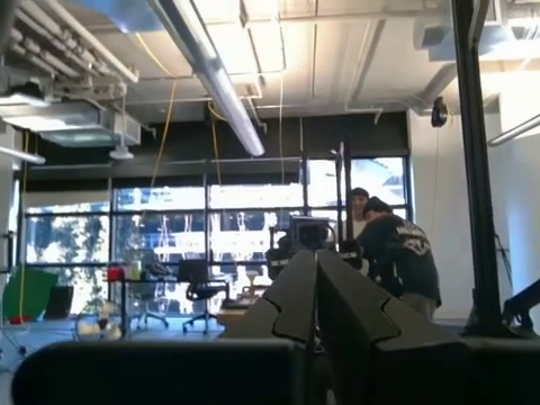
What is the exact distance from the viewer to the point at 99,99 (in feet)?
12.876

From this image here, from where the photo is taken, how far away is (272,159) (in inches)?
196.08

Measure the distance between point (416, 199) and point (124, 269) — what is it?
368.8 cm

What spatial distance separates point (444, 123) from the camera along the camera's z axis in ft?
14.692

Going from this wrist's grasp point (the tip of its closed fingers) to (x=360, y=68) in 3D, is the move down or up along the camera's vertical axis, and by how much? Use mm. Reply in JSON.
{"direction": "up", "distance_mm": 1447}

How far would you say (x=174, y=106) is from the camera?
475.2 cm

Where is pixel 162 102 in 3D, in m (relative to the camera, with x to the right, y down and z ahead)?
(-1.344, -1.248, 4.625)

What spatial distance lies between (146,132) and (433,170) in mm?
3935

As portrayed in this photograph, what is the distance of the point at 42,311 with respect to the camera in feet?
15.636

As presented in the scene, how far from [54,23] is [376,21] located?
8.711ft

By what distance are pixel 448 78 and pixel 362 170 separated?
149.8cm

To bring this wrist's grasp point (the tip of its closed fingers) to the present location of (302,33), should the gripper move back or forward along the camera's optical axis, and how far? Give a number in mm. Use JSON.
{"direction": "forward", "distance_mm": 3168}

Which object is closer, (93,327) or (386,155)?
(93,327)

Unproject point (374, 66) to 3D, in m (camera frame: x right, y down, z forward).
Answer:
(1.114, -1.448, 3.862)

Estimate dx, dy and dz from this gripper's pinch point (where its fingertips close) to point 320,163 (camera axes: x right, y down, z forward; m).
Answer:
(0.657, -0.537, 4.751)

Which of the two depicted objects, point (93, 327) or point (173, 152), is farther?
point (173, 152)

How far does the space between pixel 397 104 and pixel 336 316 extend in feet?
16.437

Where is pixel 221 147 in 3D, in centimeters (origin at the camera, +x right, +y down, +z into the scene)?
(-67.4, -75.6, 510.2)

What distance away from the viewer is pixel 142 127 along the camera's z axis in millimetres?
5294

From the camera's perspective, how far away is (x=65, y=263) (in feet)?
16.483

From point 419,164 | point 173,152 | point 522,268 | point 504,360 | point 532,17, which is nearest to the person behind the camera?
point 504,360

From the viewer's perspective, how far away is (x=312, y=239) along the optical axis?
74.9cm

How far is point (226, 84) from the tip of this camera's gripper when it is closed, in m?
2.756

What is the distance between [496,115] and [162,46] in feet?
12.305

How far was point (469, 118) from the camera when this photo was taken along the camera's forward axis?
76.6 cm

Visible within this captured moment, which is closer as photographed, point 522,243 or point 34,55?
point 34,55

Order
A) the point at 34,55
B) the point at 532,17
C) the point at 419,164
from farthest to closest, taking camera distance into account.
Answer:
the point at 419,164
the point at 34,55
the point at 532,17
